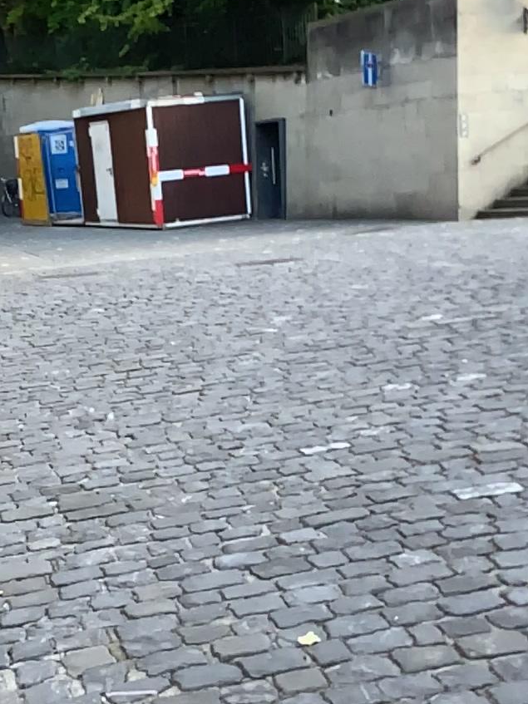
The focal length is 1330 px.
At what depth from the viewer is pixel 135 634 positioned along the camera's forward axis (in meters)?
3.40

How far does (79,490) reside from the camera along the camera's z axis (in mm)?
4786

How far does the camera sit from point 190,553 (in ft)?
13.1

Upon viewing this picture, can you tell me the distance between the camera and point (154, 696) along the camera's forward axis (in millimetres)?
3015

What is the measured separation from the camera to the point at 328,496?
445cm

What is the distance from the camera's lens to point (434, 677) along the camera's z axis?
2.97 m
